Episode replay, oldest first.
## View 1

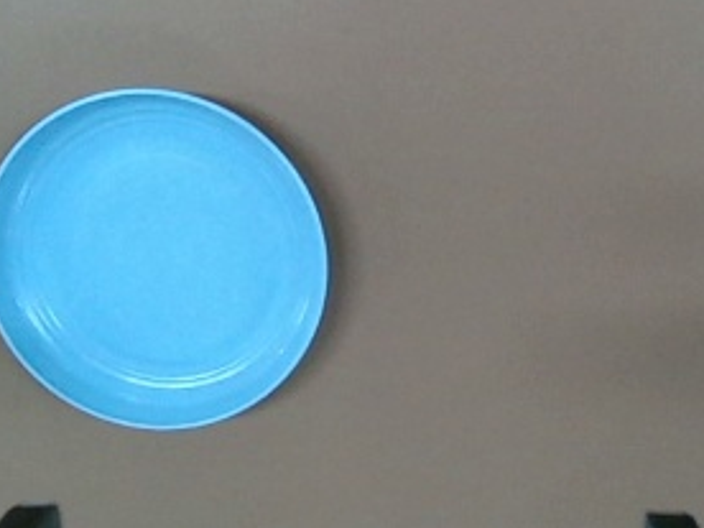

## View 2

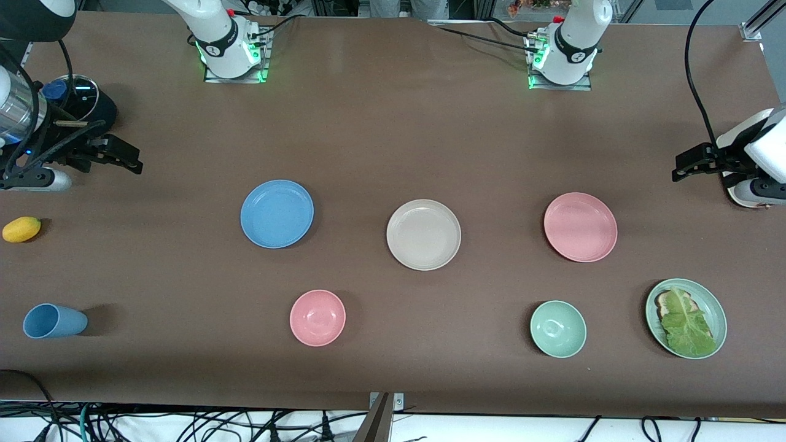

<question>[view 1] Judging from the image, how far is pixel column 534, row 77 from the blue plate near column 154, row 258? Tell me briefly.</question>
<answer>Estimated: 24.3 cm.</answer>
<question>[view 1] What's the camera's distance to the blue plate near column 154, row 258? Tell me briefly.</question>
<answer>Close to 58.8 cm.</answer>
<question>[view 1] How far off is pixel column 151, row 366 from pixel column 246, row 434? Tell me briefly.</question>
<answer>Looks like 7.0 cm.</answer>
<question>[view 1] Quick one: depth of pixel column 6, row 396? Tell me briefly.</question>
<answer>Approximately 62.4 cm.</answer>
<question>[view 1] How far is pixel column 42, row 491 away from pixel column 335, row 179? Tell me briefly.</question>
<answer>Estimated: 27.1 cm.</answer>
